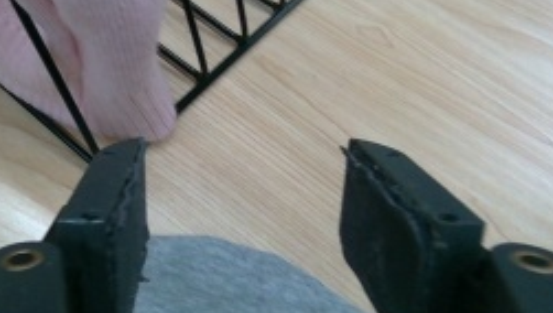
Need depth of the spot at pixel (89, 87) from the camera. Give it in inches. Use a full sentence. The spot at pixel (89, 87) sits 6.4 inches from the camera.
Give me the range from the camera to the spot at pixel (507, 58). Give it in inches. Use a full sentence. The depth of the spot at pixel (507, 58) is 11.0 inches.
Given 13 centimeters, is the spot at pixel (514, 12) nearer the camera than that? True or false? false
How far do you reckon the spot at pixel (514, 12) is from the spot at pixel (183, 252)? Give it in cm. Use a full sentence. The direct distance between the spot at pixel (514, 12) and the spot at pixel (183, 252) works out to 24.3 centimeters.
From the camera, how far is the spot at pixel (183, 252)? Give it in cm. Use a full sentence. Relative to the camera, the spot at pixel (183, 252) sits at a depth of 17.5 centimeters.
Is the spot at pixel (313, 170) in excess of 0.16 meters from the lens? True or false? true
